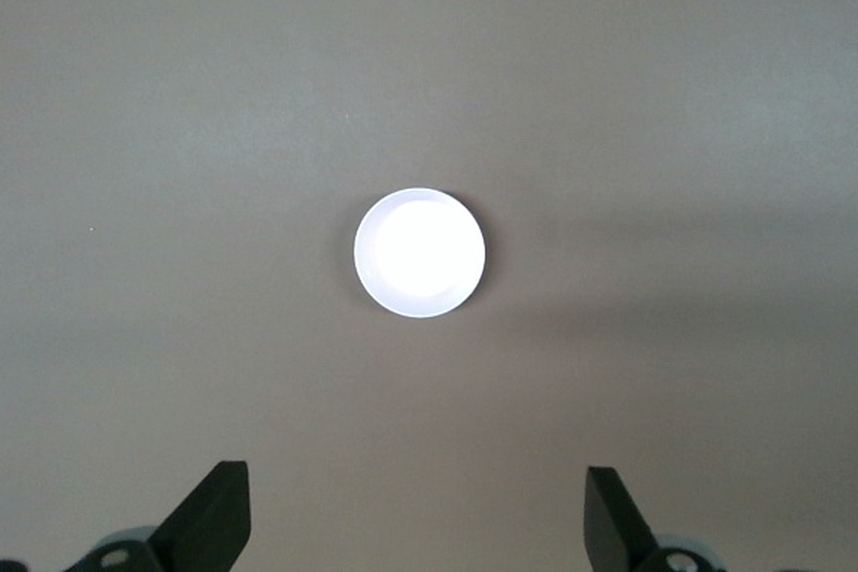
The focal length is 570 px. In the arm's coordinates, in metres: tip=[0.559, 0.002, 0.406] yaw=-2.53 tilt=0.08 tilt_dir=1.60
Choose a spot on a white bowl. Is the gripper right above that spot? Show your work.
White bowl: pixel (417, 241)
Where the gripper would land: (460, 287)
Offset right in the image ≈ -0.042 m
Offset up in the image ≈ 0.043 m
Image right, in the arm's axes = (cos(yaw), sin(yaw)) = (cos(-2.53), sin(-2.53)) = (-0.819, -0.574)
Image up, in the arm's axes = (-sin(yaw), cos(yaw)) = (0.574, -0.819)
Move = offset right × image right + offset up × image up = -0.042 × (-0.819, -0.574) + 0.043 × (0.574, -0.819) = (0.059, -0.011) m
Goal = tip + move = (0.559, 0.002) + (0.059, -0.011) = (0.618, -0.009) m
Length of the move = √(0.059² + (-0.011)²) = 0.060 m
Lined up (within 0.02 m)? 0.060 ≥ 0.02, so no
